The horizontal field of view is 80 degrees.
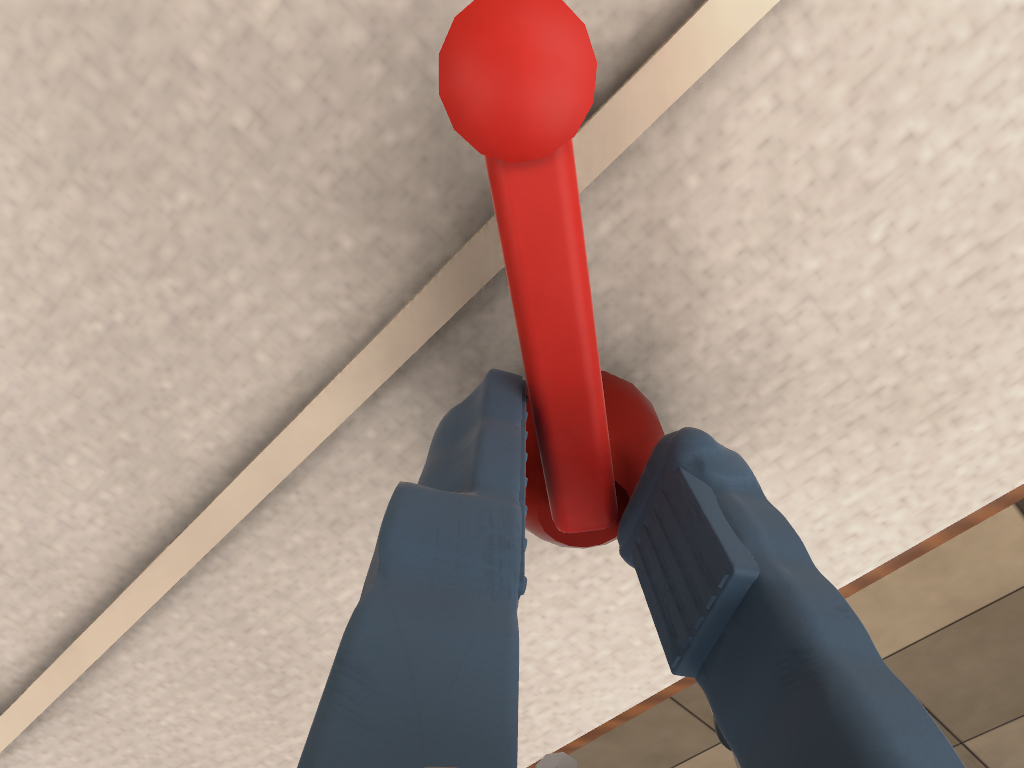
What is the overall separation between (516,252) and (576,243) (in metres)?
0.011

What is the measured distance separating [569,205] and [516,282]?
0.017 metres

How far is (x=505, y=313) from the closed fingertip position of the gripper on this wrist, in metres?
0.033

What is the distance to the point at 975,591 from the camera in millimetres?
1291

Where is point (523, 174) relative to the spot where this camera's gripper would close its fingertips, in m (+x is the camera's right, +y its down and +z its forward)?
(0.002, -0.049, -0.043)

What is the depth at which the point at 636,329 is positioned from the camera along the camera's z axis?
0.164 meters

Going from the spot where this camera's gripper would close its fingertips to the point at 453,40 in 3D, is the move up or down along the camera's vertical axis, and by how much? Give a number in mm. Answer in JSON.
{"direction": "up", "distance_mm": 66}

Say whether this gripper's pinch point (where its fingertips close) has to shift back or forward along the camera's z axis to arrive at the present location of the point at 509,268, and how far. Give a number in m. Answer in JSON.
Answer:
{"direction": "back", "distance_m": 0.034}

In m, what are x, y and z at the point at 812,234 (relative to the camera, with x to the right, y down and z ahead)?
(0.075, -0.037, 0.152)

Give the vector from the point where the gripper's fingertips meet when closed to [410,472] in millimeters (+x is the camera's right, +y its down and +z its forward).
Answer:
(-31, 15, 36)

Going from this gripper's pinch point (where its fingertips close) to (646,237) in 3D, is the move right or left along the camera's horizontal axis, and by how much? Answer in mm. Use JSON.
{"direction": "right", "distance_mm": 34}

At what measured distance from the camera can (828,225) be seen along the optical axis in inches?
5.92

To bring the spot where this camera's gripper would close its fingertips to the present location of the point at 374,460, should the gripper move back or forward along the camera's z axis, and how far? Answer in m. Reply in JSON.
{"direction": "forward", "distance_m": 0.034}

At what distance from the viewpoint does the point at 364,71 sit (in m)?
0.136

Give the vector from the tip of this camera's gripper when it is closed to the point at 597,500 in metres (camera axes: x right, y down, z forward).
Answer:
(0.020, 0.015, -0.010)

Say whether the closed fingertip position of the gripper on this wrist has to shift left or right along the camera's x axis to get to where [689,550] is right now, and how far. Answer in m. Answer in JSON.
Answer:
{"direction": "right", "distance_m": 0.034}

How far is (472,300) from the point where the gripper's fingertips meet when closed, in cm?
3.7

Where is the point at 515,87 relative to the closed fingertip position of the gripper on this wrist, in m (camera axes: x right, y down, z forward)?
(0.001, -0.059, -0.055)

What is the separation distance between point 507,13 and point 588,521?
0.104 meters

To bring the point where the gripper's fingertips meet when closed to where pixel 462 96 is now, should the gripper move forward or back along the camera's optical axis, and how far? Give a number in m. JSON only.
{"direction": "back", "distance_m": 0.053}
